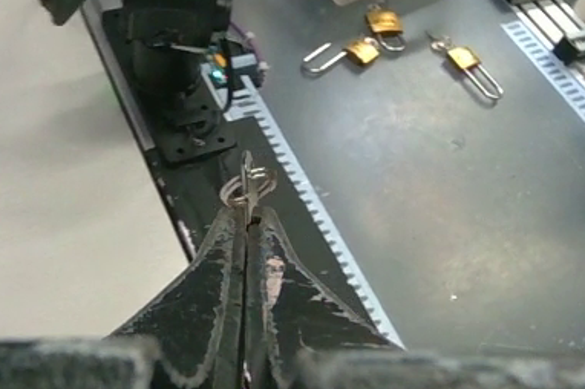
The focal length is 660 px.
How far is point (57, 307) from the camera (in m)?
0.494
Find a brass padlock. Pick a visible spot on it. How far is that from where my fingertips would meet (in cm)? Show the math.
Where the fingertips would meet: pixel (248, 222), depth ≈ 14.9 cm
Brass padlock: pixel (383, 22), depth ≈ 74.1 cm
Ahead = object depth − fingertip depth = 74.1 − 14.9 = 59.2 cm
Right of the fingertips ≈ 14.4 cm
Down from the fingertips ≈ -14.9 cm
Distance = √(ahead² + right² + down²) = √(59.2² + 14.4² + (-14.9)²) = 62.7 cm
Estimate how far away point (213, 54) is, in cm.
68.0
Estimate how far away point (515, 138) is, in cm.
68.6
